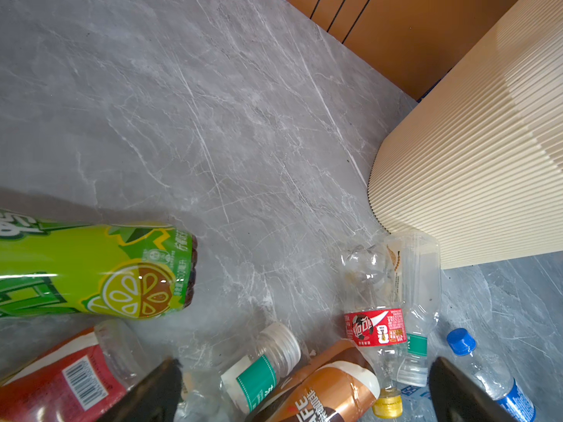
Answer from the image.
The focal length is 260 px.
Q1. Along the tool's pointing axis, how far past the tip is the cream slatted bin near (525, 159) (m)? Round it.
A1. 0.16m

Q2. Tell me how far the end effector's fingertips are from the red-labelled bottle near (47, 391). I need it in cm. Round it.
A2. 15cm

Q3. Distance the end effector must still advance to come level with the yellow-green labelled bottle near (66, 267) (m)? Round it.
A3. 0.07m

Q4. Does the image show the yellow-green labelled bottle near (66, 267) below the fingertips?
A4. no

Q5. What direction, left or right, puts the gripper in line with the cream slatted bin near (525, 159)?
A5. right

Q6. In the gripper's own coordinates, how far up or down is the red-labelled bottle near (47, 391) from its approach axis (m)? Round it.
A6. down 0.05m

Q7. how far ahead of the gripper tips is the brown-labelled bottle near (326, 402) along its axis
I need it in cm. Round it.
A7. 6cm

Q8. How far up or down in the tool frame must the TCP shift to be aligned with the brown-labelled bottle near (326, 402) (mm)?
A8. down 121mm

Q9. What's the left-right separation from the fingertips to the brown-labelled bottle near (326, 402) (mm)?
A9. right 17mm

